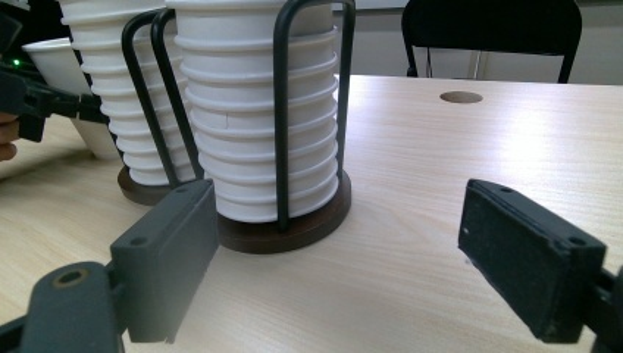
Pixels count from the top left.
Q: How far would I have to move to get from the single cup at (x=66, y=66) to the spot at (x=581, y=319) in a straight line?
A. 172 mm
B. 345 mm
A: B
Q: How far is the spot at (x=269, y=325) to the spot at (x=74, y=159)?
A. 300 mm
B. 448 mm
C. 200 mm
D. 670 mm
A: A
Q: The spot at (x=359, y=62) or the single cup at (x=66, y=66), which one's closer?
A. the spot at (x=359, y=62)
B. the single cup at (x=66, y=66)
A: B
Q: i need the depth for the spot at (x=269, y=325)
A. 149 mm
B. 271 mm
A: A
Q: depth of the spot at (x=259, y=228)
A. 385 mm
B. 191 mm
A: B
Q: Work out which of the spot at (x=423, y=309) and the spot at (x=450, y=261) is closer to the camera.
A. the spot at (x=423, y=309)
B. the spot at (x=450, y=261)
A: A
